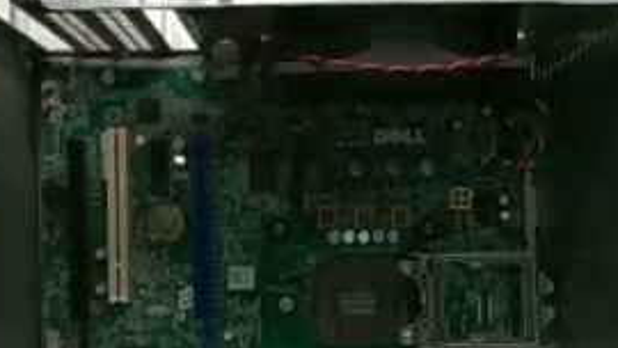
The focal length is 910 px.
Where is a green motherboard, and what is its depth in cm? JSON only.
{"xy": [255, 236], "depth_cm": 45.5}
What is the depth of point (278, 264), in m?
0.456
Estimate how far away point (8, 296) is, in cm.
40.4
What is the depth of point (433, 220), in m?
0.457
